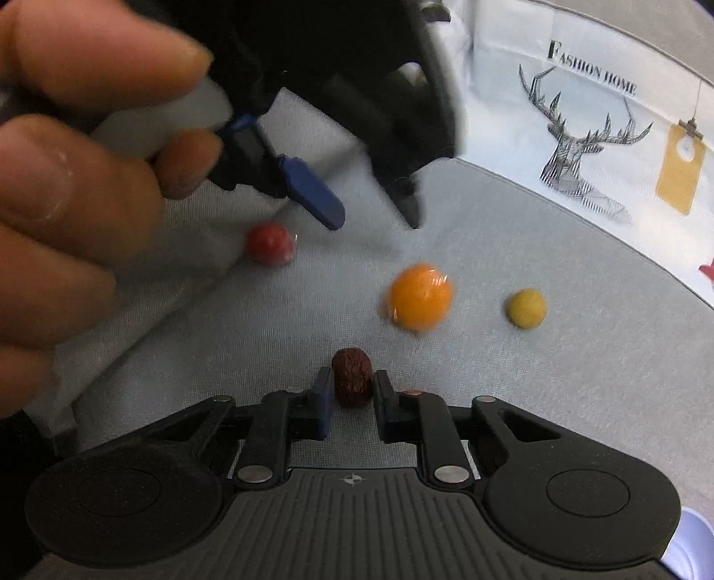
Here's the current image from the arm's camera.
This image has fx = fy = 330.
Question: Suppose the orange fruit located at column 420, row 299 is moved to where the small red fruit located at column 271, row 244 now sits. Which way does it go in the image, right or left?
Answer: Left.

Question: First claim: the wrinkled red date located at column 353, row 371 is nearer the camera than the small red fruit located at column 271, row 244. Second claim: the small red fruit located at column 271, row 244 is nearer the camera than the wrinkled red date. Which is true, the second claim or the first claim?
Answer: The first claim.

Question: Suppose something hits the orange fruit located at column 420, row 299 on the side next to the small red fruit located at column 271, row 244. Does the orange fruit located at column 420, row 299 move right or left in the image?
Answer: Right.

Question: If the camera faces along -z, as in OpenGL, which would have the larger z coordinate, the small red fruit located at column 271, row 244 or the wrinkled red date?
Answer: The wrinkled red date.

